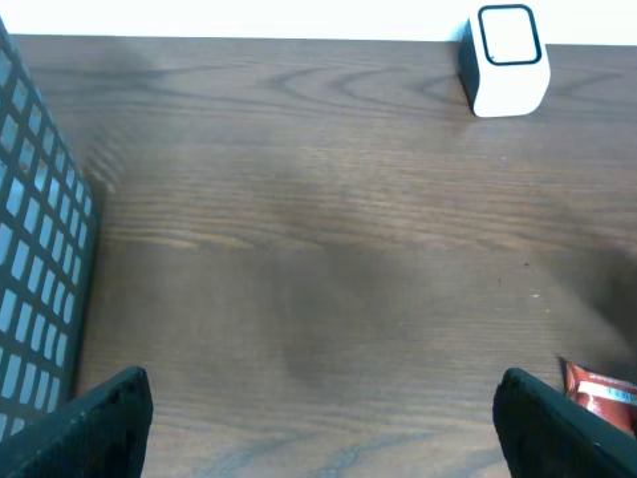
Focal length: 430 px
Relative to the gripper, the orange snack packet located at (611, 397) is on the right.
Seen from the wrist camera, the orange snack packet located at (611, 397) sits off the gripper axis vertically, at 21.5cm down.
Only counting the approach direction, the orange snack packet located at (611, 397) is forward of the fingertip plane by 20.3cm.
